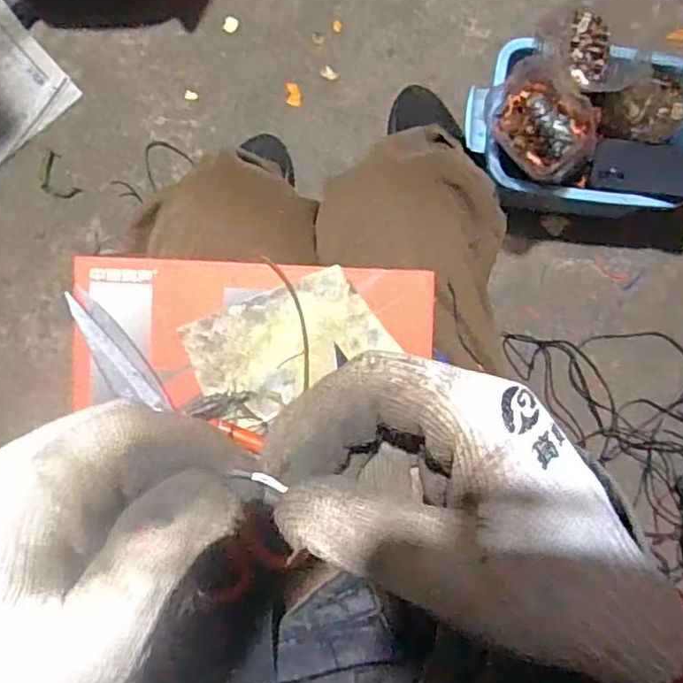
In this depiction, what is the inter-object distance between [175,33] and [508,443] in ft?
3.06

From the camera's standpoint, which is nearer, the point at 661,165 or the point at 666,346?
the point at 661,165

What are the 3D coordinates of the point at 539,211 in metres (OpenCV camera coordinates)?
(0.282, -0.184, 0.888)

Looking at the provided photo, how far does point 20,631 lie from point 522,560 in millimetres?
142

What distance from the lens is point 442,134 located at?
80.0 cm

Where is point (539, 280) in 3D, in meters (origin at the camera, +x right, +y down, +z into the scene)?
(0.288, -0.088, 0.907)

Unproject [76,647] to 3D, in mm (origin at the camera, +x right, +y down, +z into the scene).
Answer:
(-74, 86, 183)

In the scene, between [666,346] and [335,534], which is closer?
[335,534]

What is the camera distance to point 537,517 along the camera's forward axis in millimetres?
183

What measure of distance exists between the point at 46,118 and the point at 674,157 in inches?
33.47

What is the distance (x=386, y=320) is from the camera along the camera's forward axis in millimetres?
382

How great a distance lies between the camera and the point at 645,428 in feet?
2.92

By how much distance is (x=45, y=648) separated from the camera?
182 millimetres

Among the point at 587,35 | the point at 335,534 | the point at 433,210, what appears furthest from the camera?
the point at 587,35

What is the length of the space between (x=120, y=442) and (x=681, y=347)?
895mm

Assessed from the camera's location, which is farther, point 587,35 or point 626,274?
point 626,274

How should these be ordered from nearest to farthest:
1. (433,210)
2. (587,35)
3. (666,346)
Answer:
(433,210) → (587,35) → (666,346)

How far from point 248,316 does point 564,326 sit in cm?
65.3

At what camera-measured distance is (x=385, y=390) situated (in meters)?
0.19

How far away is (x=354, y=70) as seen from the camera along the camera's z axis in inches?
36.67

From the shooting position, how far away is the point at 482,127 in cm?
79.4

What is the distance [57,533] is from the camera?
0.18 metres

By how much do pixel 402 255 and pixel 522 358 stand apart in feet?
1.67
